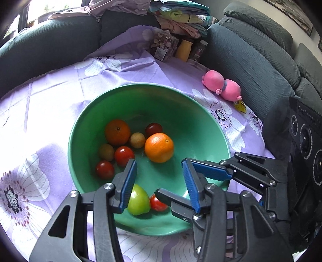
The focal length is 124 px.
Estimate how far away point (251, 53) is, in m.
0.44
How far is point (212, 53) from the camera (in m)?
0.52
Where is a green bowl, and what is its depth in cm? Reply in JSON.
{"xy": [201, 112], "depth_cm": 19.5}
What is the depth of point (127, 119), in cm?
20.8
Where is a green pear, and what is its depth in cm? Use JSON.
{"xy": [139, 199], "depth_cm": 13.2}
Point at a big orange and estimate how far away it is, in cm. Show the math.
Position in the image: (159, 147)
Endpoints: (148, 137), (170, 158)
Apparent span = √((170 - 148)² + (158 - 137)²) = 30 px
True span ≈ 4.5 cm
Distance = focal length · true span / apparent span = 124 · 4.5 / 30 = 18.6 cm
